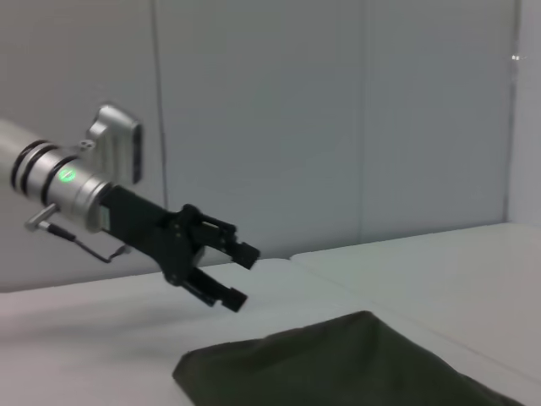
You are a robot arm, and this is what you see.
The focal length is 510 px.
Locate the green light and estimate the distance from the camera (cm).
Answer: (66, 175), 49.6 centimeters
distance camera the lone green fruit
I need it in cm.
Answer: I can't see the lone green fruit here.
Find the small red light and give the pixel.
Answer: I don't see any small red light in this image.
